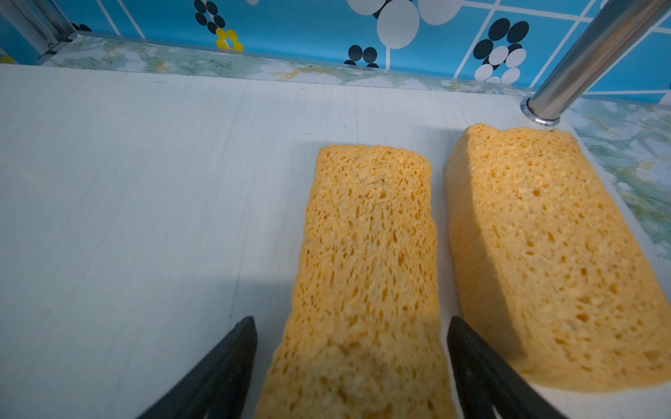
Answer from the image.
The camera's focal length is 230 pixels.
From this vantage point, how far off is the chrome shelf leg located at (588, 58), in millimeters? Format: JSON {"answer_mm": 152}
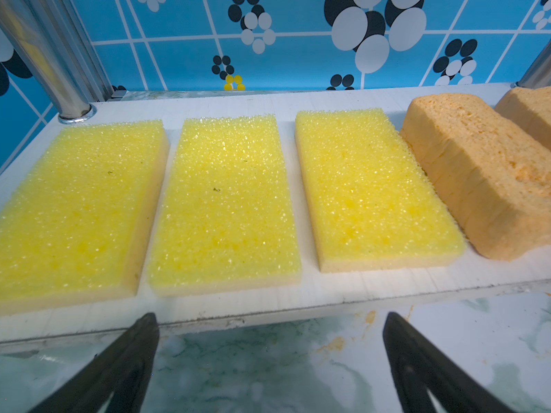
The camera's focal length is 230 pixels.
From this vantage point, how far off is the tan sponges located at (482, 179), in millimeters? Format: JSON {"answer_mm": 124}
